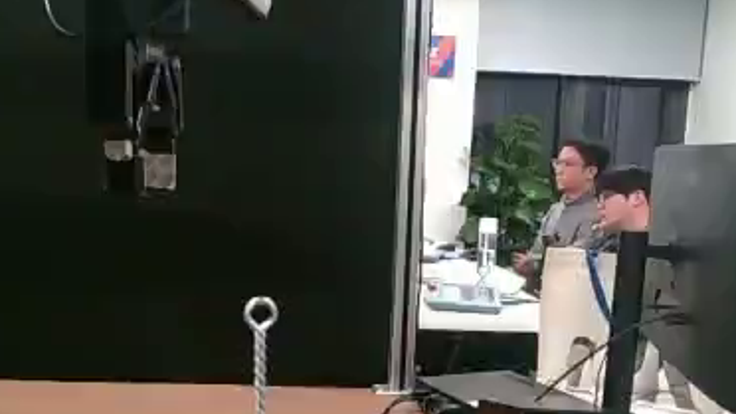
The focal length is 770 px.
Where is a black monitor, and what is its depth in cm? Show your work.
Location: (711, 189)
Endpoints: (693, 383), (718, 145)
Span in pixels = √((718 - 693)² + (383 - 145)²) = 239 px
Physical span ≈ 31.4 cm
Depth = focal length × physical span / span in pixels = 770 × 31.4 / 239 = 101.2 cm
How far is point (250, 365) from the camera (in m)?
1.365
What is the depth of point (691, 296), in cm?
103.5
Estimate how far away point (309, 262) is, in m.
1.341
